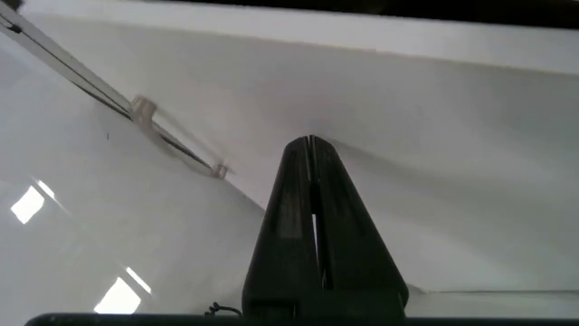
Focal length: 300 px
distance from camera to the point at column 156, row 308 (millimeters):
927
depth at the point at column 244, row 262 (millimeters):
904
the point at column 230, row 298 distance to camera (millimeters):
886
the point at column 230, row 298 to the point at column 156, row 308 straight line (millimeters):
252
